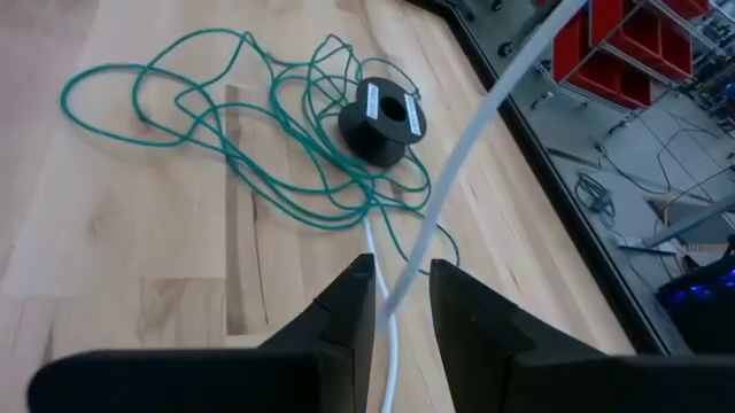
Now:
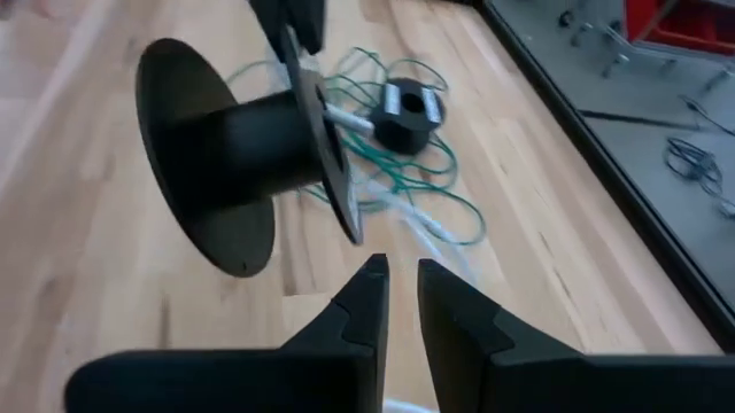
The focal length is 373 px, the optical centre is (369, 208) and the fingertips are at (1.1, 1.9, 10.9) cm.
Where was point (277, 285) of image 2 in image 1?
[219, 316]
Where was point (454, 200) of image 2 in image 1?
[426, 223]
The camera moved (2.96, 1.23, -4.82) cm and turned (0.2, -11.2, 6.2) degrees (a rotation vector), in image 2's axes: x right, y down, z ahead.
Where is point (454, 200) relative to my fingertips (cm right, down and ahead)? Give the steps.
Match in image 1: (426, 223)
Lens distortion: small
With the camera's turn undone = (426, 223) rotated by (-0.2, 11.2, -6.2) degrees = (505, 214)
Shift in x = 505 - 454 = 51 px
Pixels from centre = 505 - 369 = 136 px
Depth = (focal length * move right - pixels from centre * move ahead) / shift = (373 * 2.96 - 136 * (-4.82)) / 51 = (1104.08 - (-655.52)) / 51 = 1759.6 / 51 = 34.5 cm
Right of the camera = (x - centre x) * depth / focal length = (454 - 369) * 34.5 / 373 = 7.9 cm
Down from the camera = (y - centre y) * depth / focal length = (200 - 208) * 34.5 / 373 = -0.7 cm
From the fingertips = (right, down, depth) - fingertips = (7.9, -0.7, 34.5) - (1.1, 1.9, 10.9) = (6.8, -2.6, 23.6) cm
Between the fingers? no
